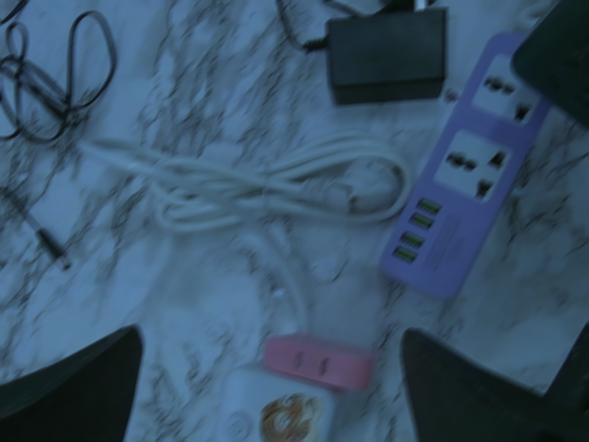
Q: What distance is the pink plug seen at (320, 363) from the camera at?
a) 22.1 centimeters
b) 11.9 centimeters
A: a
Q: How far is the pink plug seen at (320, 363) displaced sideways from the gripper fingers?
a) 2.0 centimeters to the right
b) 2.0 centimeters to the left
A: a
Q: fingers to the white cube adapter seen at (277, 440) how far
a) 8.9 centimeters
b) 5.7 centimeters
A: a
